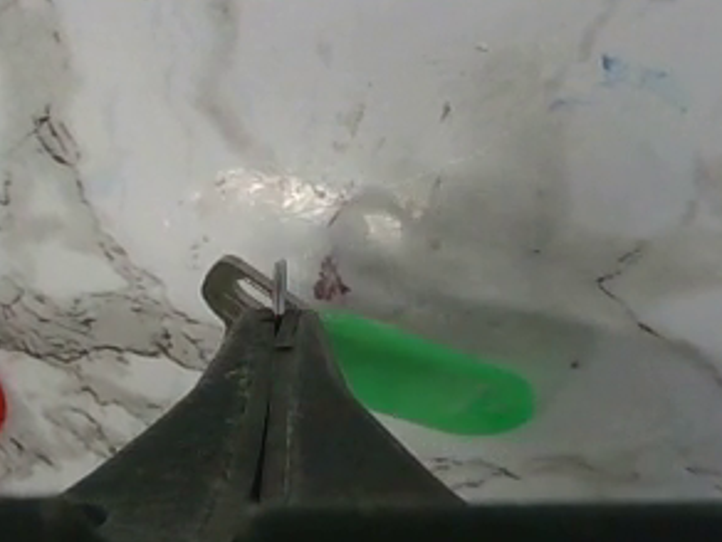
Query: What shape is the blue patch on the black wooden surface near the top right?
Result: The surface isn't black wood; it's a pale, marble-patterned one, and the blue patch is an irregular smudge.
Query: Which is farther from the spot the photo was taken from, the spot at pixel <555, 11> or the spot at pixel <43, 191>?
Result: The spot at pixel <43, 191>.
Query: Camera distance of the point at pixel <428, 377>?
Result: 17.4 cm.
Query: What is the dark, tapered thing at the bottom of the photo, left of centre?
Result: The robot's gripper jaws
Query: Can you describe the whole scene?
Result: A dark gripper reaches in from the bottom over a pale, marble-patterned surface with grey and brown veins. By its tip lies an object with a rounded green part and a greyish looped end. A bit of something red shows at the left edge, and there are shiny reflections near the middle.
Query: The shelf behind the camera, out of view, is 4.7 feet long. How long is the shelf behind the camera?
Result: The shelf behind the camera is 4.7 feet long.
